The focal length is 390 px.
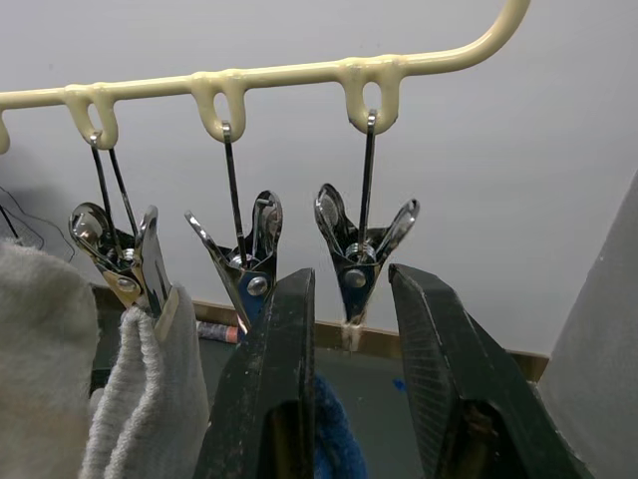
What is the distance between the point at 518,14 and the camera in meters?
0.131

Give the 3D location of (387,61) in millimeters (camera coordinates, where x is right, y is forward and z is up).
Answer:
(24, 142, 65)

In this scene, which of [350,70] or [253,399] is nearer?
[253,399]

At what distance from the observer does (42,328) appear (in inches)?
5.04

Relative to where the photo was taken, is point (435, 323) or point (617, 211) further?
point (617, 211)

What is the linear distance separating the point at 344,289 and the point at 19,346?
10.9 cm

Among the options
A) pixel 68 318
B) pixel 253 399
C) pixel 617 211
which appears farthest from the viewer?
pixel 617 211

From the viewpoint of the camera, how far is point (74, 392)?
0.431 feet

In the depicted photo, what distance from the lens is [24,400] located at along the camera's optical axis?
124 millimetres

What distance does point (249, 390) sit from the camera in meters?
0.063

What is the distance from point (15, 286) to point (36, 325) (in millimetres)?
15

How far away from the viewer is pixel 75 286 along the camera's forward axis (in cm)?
13.9

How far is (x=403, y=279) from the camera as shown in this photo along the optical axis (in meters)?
0.095

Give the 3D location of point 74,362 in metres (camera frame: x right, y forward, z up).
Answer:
(-0.087, 0.136, -0.043)

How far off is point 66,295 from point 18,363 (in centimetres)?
2.4

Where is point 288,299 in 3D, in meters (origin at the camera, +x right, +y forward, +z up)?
(-0.007, 0.080, -0.012)

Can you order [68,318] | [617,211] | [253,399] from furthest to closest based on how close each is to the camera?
[617,211]
[68,318]
[253,399]

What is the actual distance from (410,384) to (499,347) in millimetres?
23

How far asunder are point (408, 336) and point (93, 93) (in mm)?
166

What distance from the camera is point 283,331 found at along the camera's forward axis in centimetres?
7.2

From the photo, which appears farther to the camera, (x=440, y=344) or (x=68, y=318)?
(x=68, y=318)

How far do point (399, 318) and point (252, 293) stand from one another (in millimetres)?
60

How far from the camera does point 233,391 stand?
63mm
